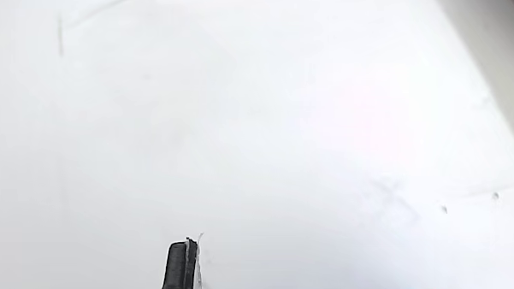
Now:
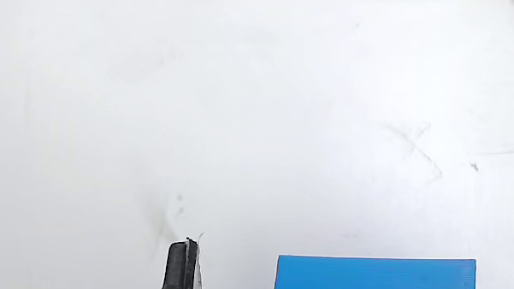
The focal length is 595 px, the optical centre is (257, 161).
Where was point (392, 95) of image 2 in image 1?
[373, 153]
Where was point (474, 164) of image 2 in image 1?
[444, 207]
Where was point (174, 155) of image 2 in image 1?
[197, 214]
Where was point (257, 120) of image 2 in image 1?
[263, 181]
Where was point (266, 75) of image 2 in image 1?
[268, 142]
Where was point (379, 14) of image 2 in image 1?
[359, 81]
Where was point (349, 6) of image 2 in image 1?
[333, 76]
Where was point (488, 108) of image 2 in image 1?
[453, 158]
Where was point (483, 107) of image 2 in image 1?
[449, 158]
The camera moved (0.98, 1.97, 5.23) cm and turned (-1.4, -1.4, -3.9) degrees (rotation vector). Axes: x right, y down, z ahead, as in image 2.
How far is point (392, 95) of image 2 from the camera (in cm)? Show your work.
In image 1: (373, 153)
Lens distortion: too large to triangulate
Depth by eye ≈ 22.5 cm
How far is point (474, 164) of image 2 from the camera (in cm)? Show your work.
In image 1: (444, 207)
Lens distortion: too large to triangulate
Depth by eye ≈ 20.4 cm
